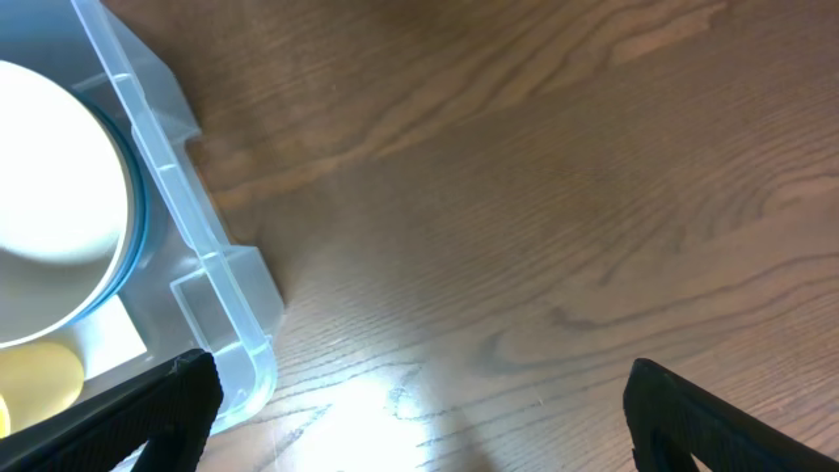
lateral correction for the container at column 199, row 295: Left
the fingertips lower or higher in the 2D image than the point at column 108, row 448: Higher
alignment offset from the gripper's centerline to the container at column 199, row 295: Left by 177 mm / down by 117 mm
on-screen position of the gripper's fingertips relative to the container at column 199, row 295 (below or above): Below
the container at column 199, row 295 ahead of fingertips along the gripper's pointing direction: 219 mm
